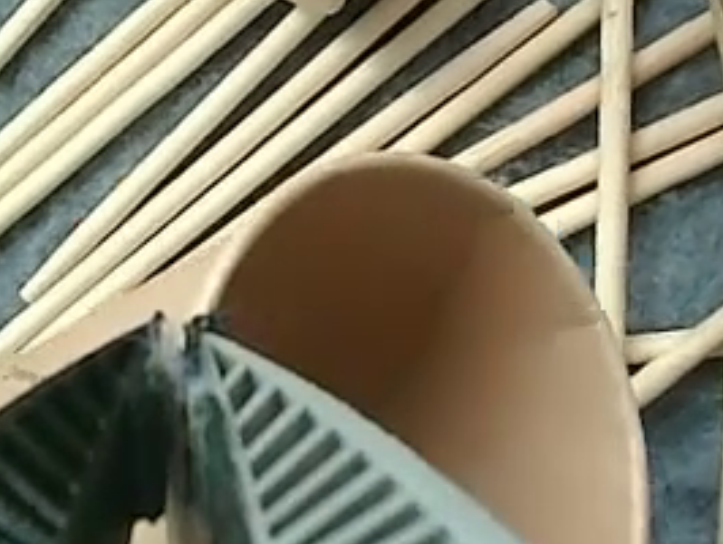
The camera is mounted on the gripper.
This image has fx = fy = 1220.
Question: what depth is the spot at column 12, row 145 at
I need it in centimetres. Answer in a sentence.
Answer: The depth is 24.5 cm.

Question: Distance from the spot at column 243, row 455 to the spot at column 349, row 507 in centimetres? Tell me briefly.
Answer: About 1.3 cm.

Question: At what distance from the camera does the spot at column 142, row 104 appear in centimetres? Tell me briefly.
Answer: Somewhere near 24.1 cm.

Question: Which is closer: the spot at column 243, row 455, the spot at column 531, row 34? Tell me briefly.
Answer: Closer: the spot at column 243, row 455

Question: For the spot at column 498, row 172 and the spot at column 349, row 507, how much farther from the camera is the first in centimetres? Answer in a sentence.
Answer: The spot at column 498, row 172 sits 13.8 cm further back.

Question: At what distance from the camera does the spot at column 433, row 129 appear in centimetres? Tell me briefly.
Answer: Maybe 23.8 cm.

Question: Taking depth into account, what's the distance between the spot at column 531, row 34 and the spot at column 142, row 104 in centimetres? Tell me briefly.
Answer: Straight line: 7.7 cm.

